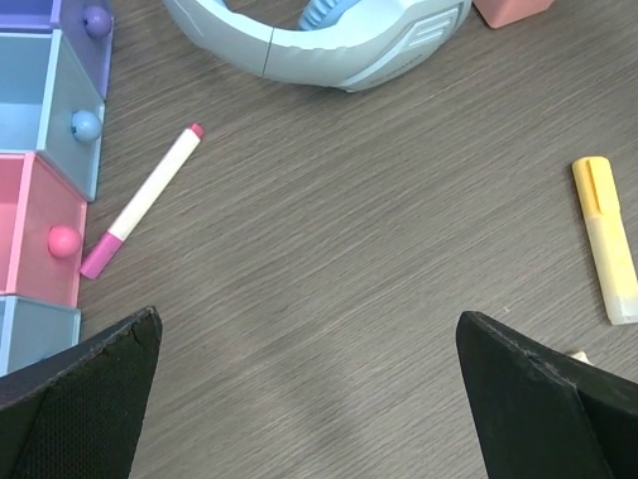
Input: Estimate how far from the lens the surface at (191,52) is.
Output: 36.5 cm
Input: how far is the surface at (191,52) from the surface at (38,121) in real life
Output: 11.5 cm
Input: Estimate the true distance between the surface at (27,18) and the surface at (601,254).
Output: 43.6 cm
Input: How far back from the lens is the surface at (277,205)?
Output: 33.5 cm
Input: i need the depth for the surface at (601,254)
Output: 33.0 cm
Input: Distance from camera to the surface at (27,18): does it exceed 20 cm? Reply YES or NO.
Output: YES
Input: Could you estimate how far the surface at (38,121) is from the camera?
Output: 33.7 cm
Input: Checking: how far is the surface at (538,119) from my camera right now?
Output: 36.7 cm
